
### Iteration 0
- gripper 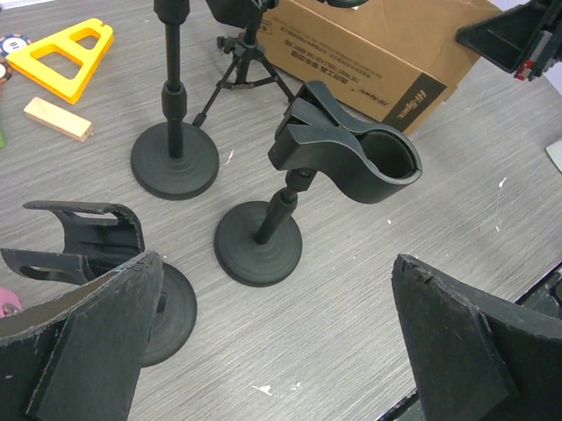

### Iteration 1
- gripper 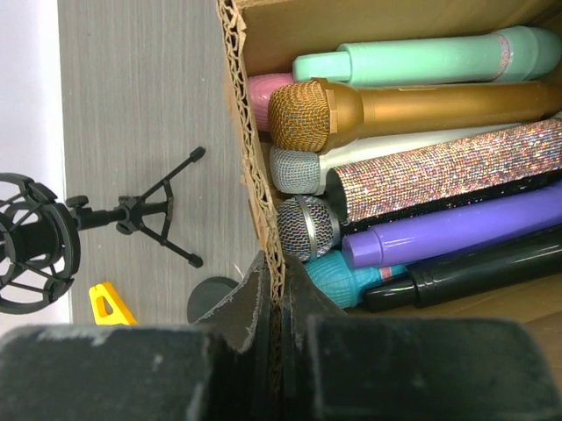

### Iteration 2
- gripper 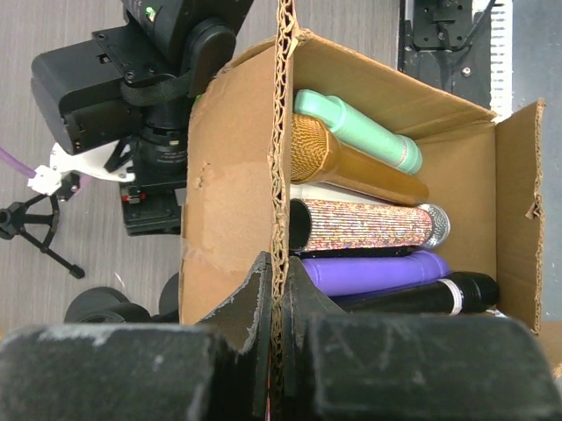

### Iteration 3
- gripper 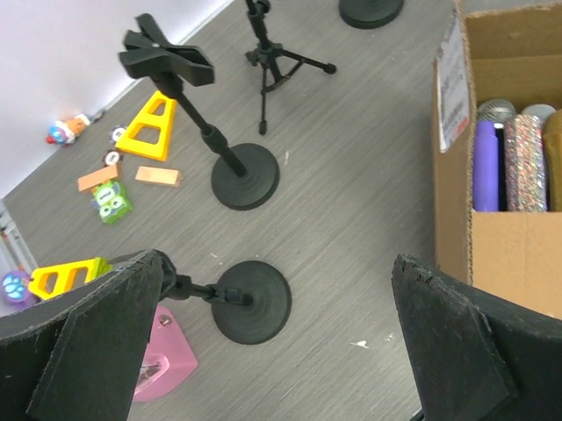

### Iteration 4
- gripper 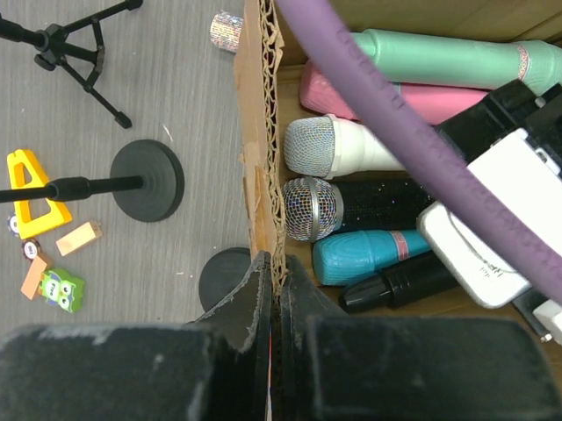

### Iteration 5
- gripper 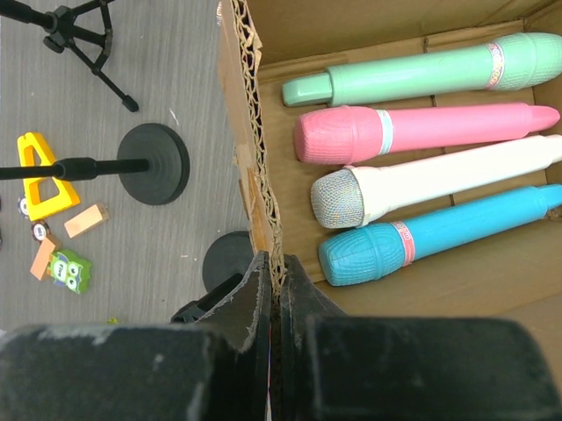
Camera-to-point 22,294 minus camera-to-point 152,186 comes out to 0.146 m.
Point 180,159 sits 0.487 m from the camera.
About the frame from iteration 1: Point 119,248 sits 0.595 m from the camera.
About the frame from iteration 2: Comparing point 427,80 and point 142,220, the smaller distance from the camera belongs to point 142,220.
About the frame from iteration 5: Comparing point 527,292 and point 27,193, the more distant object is point 27,193.
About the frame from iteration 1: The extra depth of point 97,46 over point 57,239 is 0.296 m.
